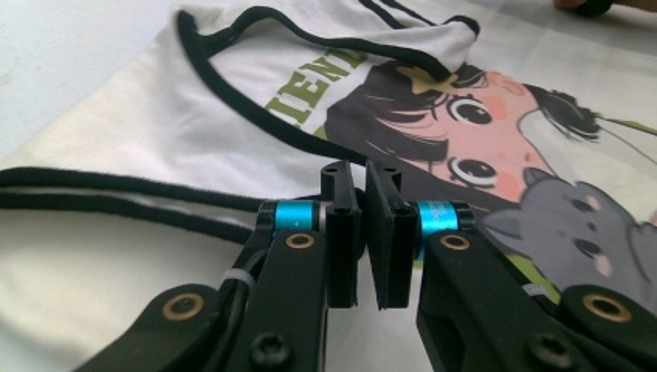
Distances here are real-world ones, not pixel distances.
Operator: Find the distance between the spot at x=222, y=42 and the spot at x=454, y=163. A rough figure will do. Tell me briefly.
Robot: About 6 inches, straight-line.
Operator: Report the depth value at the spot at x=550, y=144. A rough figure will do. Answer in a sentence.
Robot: The spot at x=550, y=144 sits about 7 inches away.
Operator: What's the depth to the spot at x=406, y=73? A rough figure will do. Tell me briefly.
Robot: 8 inches from the camera.
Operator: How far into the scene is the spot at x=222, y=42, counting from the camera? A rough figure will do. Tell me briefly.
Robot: About 8 inches from the camera.
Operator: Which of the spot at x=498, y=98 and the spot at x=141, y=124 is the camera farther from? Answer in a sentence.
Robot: The spot at x=498, y=98 is farther.
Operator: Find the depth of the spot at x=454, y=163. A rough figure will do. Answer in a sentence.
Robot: It's 7 inches away.
